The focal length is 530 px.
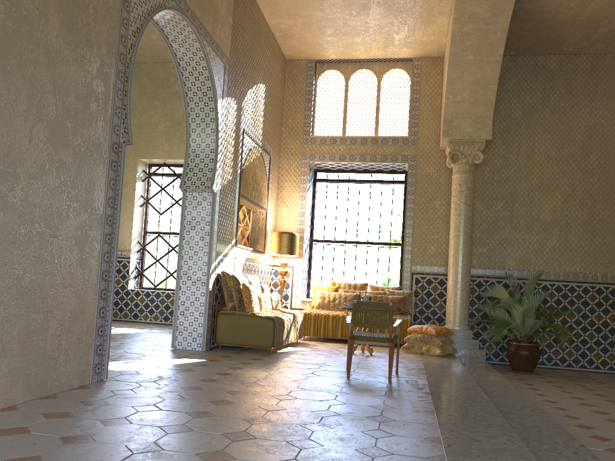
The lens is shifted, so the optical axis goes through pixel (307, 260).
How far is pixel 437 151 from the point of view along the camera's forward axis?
1464 centimetres

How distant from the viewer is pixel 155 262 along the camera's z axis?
16.4m

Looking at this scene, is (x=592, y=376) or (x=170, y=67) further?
(x=170, y=67)

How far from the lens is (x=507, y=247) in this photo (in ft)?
46.4

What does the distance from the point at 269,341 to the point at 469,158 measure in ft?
23.5

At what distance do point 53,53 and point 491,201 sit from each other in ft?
38.0

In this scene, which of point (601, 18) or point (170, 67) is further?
point (170, 67)

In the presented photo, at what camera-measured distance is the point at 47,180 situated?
18.5ft

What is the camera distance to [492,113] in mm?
13266

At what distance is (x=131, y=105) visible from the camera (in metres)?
16.4

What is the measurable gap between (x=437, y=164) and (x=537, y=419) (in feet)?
29.6

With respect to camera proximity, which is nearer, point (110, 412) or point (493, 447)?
point (493, 447)

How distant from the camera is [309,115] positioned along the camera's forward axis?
15.4 m

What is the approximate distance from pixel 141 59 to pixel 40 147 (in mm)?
12009

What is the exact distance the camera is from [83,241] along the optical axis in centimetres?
631

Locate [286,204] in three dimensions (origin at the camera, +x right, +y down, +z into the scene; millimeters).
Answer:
(-597, -1592, 15328)

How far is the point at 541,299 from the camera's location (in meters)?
12.4

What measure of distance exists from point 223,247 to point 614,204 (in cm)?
1010

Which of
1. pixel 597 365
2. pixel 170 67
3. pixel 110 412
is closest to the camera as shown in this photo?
pixel 110 412

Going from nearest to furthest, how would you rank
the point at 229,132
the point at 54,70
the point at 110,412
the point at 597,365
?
the point at 110,412
the point at 54,70
the point at 229,132
the point at 597,365

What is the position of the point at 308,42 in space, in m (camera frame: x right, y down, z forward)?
(0.02, -5.90, 14.39)

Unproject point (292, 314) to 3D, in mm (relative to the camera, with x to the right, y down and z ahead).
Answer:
(-337, 1237, 12167)

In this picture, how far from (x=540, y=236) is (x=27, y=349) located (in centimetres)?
1253
